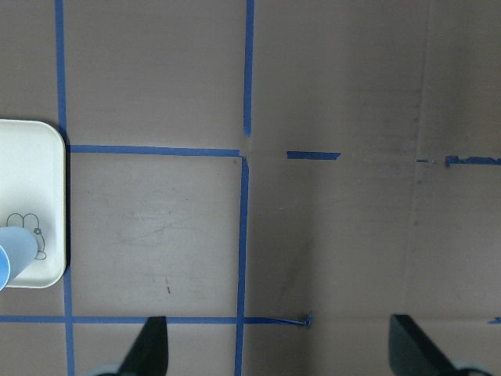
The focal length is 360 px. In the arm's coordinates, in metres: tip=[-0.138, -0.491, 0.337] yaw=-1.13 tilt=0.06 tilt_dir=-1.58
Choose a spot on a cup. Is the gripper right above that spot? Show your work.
Cup: at (18, 242)
Going straight down, the gripper lands at: (248, 199)
Offset right in the picture ≈ -0.284 m
Offset up in the picture ≈ -0.039 m
Picture right, in the arm's axes = (cos(yaw), sin(yaw)) = (cos(-1.13), sin(-1.13)) = (0.427, -0.904)
Picture up, in the arm's axes = (-sin(yaw), cos(yaw)) = (0.904, 0.427)
Move = offset right * picture right + offset up * picture up = -0.284 * (0.427, -0.904) + (-0.039) * (0.904, 0.427) = (-0.157, 0.240) m
Goal = tip + move = (-0.138, -0.491) + (-0.157, 0.240) = (-0.295, -0.251) m
Length of the move = sqrt((-0.157)^2 + 0.240^2) = 0.287 m
Lined up (within 0.02 m)? 0.287 >= 0.02, so no
